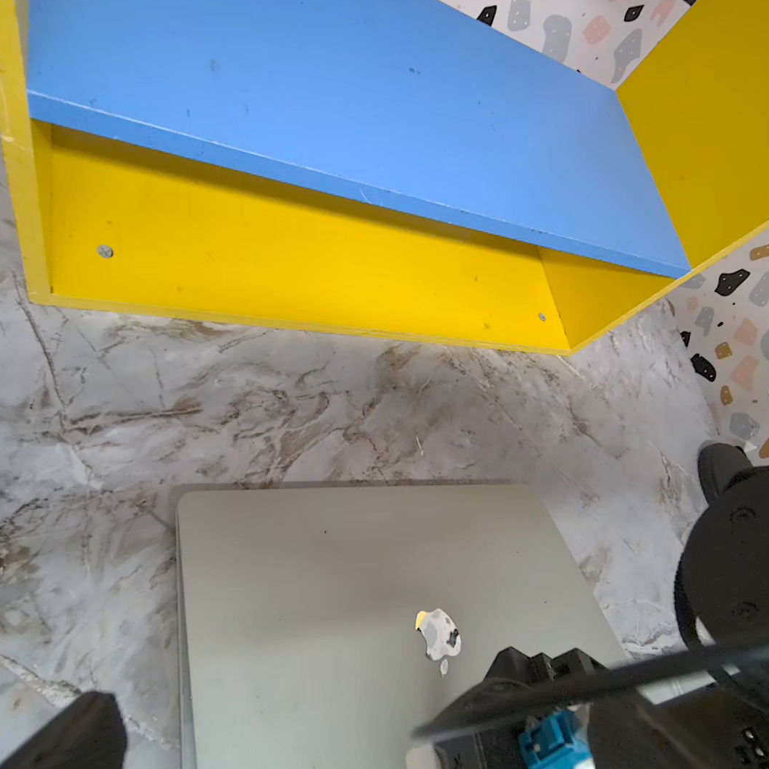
fingertips to the logo at pixel (439, 635) under 0.1 m? Answer yes or no. -> No.
